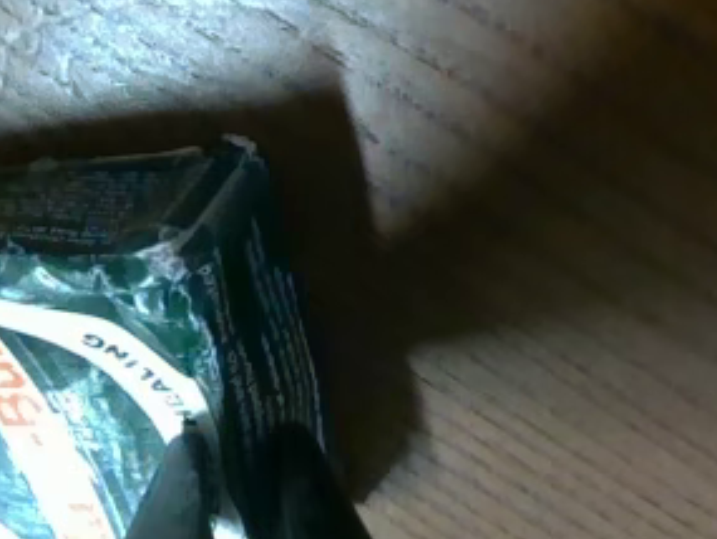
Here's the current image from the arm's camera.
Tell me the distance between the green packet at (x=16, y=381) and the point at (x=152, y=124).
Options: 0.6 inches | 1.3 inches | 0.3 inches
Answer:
1.3 inches
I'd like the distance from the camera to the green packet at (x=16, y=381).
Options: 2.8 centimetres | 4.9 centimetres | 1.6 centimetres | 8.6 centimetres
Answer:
8.6 centimetres
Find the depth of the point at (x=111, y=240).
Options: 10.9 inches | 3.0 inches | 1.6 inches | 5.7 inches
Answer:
3.0 inches
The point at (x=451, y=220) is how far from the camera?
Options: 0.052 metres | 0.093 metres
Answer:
0.093 metres
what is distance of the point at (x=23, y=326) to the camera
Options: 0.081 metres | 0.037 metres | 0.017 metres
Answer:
0.081 metres
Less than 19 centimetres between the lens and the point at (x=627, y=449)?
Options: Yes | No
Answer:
Yes
